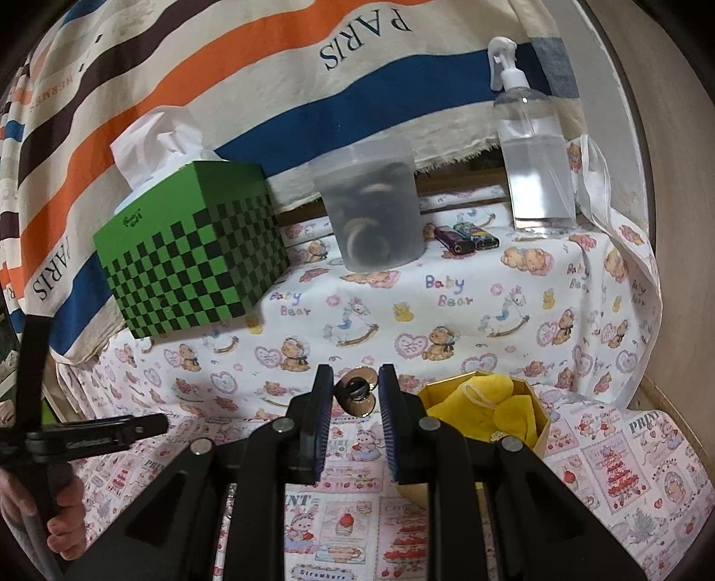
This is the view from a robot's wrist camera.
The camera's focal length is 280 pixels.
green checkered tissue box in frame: yes
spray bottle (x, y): 531,148
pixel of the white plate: not in this picture
